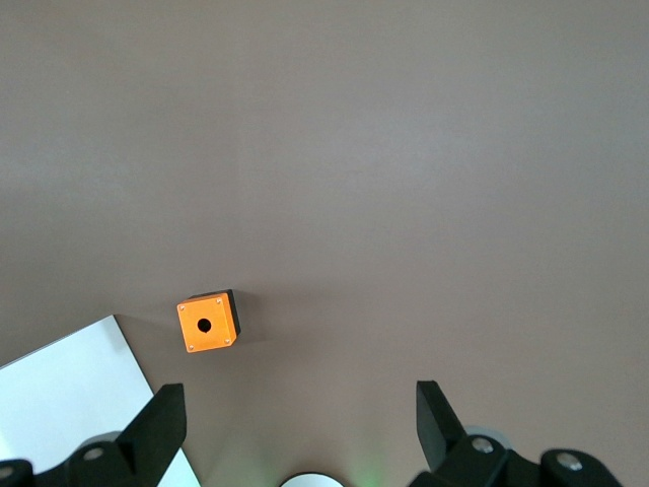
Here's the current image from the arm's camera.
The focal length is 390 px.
1. Is the separation between the surface at (597, 451) and the camera under 20 inches?
Nope
2. Depth to the surface at (26, 100), please. Measure in inches.
About 25.0 inches
3. How far away from the viewer does the surface at (278, 292) sit (inches)?
About 25.7 inches
4. Looking at this photo, would you say the surface at (409, 109) is nearer to the camera than the surface at (98, 405)?
Nope
5. depth of the surface at (163, 365)
Measure in inches.
About 26.3 inches
6. Length of the straight line joining the surface at (212, 232) and the surface at (278, 292) (inches)?
About 5.8 inches
7. quick q: the surface at (212, 232) under 10 inches from the cam?
Nope
8. The surface at (98, 405) is how far from the surface at (163, 365) (inches)?
About 5.5 inches
